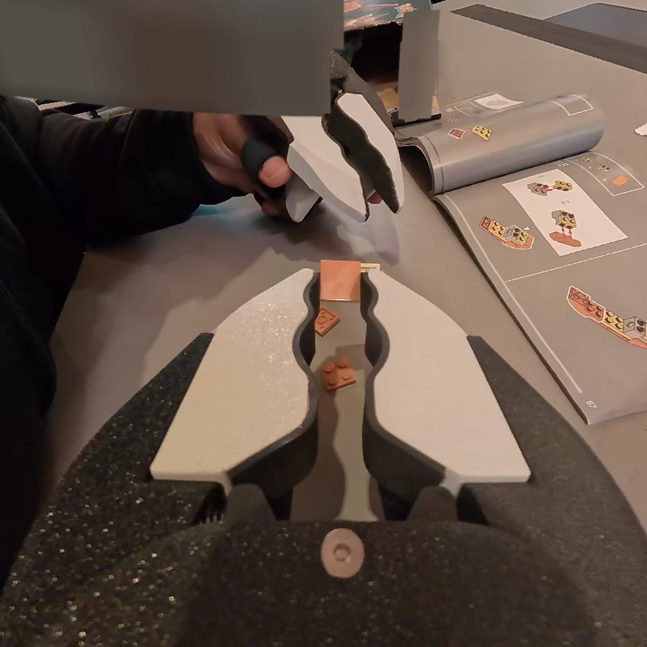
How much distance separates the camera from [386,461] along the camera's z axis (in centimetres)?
7.3

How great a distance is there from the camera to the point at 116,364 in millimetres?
252

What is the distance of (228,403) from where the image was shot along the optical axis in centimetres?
7.8

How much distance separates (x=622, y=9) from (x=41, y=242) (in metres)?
0.72

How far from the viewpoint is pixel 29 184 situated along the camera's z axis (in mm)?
303

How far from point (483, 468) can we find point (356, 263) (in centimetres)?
9.5

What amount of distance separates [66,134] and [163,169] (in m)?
0.10

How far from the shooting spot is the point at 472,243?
0.759 ft

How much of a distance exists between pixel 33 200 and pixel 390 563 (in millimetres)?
380

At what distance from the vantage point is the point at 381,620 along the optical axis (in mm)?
46

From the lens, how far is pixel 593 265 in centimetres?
20.3

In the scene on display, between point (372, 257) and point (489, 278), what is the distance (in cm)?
8.0

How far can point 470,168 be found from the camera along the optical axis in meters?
0.26

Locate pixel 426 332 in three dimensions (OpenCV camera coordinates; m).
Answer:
(0.027, 0.002, 0.095)

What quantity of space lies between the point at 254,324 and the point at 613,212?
248 mm

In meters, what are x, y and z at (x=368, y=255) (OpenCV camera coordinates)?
(0.033, -0.050, 0.259)

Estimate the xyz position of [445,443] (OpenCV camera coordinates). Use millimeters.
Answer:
(23, 22, 69)

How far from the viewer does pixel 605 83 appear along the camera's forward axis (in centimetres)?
32.9
